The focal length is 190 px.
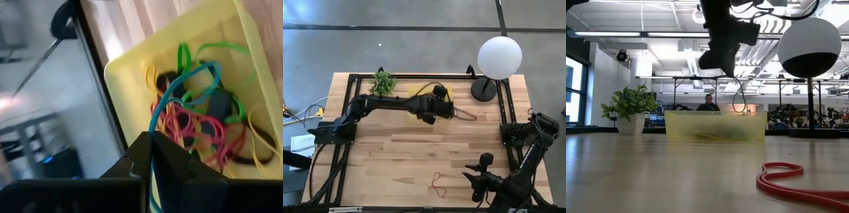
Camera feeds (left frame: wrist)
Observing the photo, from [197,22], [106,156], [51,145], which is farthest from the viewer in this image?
[51,145]

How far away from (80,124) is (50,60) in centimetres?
90.9

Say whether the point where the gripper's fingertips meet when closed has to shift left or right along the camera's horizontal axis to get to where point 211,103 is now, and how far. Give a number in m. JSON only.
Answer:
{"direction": "right", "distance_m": 0.068}

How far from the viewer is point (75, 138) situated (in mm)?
2554

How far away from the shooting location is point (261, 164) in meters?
0.218

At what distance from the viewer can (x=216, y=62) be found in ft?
0.726

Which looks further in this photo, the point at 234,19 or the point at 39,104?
the point at 39,104

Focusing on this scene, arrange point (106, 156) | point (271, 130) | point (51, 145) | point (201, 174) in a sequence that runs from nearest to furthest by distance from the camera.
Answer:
1. point (201, 174)
2. point (271, 130)
3. point (106, 156)
4. point (51, 145)

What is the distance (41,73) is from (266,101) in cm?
293.5

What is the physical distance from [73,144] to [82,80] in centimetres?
102.0

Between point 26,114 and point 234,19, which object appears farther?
point 26,114

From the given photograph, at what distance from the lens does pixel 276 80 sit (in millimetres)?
189

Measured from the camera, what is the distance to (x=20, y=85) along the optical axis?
10.508 ft

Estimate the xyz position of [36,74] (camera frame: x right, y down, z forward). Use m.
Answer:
(-1.515, -0.465, 2.721)

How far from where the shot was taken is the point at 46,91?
276.4 centimetres

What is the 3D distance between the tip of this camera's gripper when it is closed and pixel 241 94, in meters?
0.150

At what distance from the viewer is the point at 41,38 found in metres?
2.425

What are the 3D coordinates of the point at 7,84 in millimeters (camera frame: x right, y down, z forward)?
(-2516, -416, 3517)

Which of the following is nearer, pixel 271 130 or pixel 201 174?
pixel 201 174

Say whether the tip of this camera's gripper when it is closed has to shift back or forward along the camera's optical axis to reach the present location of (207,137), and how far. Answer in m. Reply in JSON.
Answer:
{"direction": "forward", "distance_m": 0.122}

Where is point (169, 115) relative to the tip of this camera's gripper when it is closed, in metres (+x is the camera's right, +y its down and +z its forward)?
(0.030, -0.008, 0.147)

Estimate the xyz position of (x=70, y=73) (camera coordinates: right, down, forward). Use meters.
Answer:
(-0.801, -0.371, 2.152)

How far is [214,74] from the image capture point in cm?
22.2

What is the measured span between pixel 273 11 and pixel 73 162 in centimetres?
270.7

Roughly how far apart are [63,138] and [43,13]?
159.2cm

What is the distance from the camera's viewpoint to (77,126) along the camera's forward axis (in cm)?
240.3
